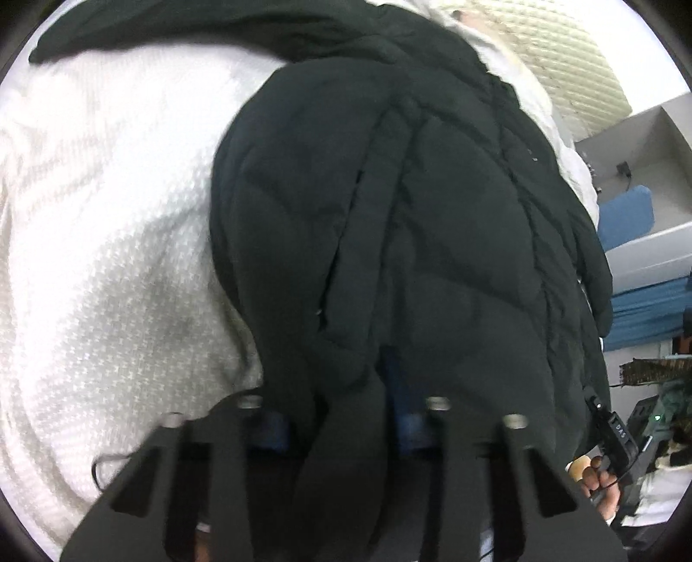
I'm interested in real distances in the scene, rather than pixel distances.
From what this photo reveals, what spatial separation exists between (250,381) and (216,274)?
0.203 ft

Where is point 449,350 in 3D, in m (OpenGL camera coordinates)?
(0.054, -0.033, -0.124)

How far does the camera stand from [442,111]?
184mm

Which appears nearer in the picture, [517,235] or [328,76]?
[328,76]

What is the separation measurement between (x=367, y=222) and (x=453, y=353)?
0.256 feet

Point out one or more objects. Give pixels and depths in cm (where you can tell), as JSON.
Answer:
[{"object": "white bedcover", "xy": [108, 259]}, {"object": "black padded jacket", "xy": [432, 242], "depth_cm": 13.8}]

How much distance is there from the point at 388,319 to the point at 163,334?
0.115 metres

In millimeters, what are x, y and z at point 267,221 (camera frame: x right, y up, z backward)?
(-29, 25, -99)

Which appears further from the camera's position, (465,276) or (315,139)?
(465,276)

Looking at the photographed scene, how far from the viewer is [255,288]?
0.095m

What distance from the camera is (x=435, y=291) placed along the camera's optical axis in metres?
0.130

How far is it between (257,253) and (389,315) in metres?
0.065

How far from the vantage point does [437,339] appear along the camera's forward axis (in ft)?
0.407

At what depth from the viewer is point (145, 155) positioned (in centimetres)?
11.7

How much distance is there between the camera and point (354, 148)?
122 millimetres

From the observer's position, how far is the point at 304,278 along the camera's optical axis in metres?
0.101

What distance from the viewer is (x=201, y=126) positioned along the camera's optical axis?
0.442 ft

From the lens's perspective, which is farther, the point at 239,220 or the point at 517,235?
the point at 517,235
